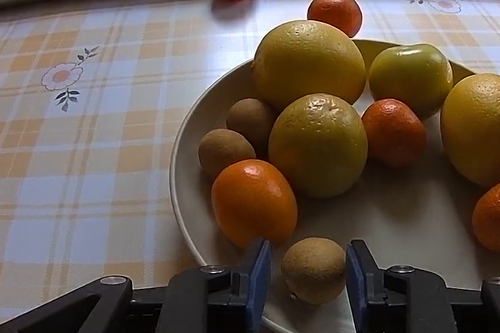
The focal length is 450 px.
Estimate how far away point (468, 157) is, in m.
0.207
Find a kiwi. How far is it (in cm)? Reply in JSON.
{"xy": [313, 270], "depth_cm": 14.9}
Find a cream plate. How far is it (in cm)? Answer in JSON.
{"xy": [186, 192], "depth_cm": 19.4}
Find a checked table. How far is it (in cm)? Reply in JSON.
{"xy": [11, 126], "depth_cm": 24.3}
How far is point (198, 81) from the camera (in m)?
0.283
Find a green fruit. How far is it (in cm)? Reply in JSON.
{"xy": [410, 77], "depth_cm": 23.2}
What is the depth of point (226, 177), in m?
0.183
